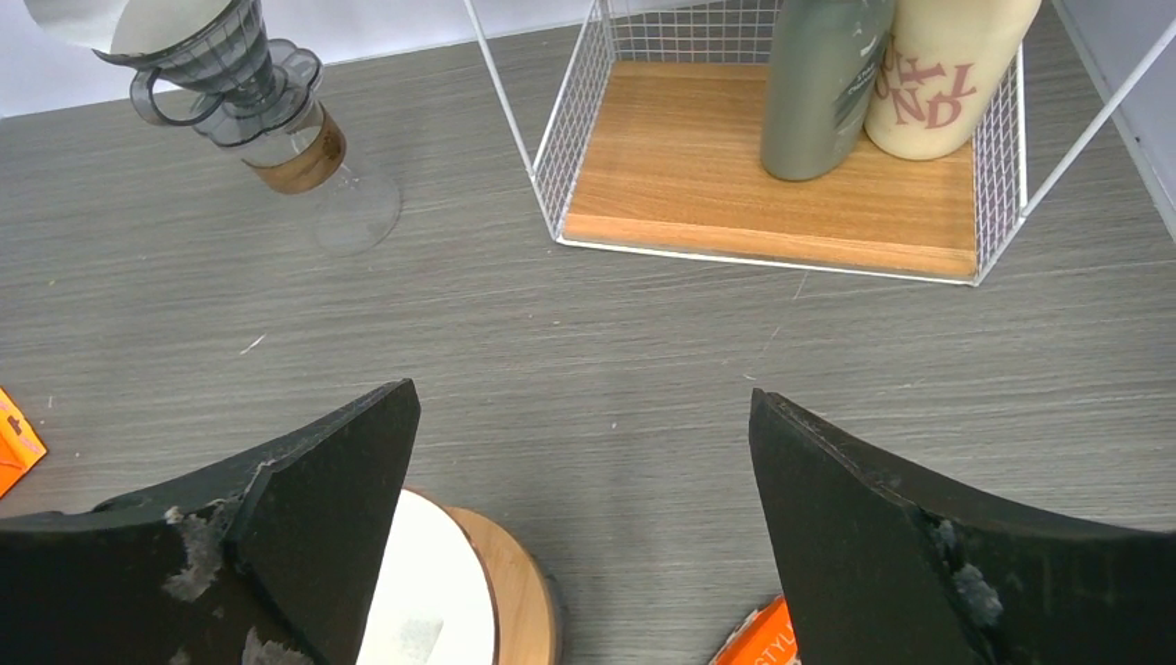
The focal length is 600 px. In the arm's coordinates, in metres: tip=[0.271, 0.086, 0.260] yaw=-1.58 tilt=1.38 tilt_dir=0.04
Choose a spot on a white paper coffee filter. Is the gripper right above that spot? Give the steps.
White paper coffee filter: pixel (115, 31)
Spot straight below the gripper: (673, 549)
Offset right in the picture: about -0.262 m
Offset up in the picture: about 0.237 m
Picture right, in the arm's axes = (cos(yaw), sin(yaw)) = (cos(-1.58), sin(-1.58)) = (-0.009, -1.000)
Picture up, in the arm's axes = (-sin(yaw), cos(yaw)) = (1.000, -0.009)
Move = offset right * picture right + offset up * picture up = -0.262 * (-0.009, -1.000) + 0.237 * (1.000, -0.009) = (0.239, 0.260) m
New position = tip + move = (0.271, 0.086) + (0.239, 0.260) = (0.510, 0.346) m
Length of the move = sqrt(0.239^2 + 0.260^2) = 0.353 m
Lined up (within 0.02 m)? 0.353 >= 0.02, so no
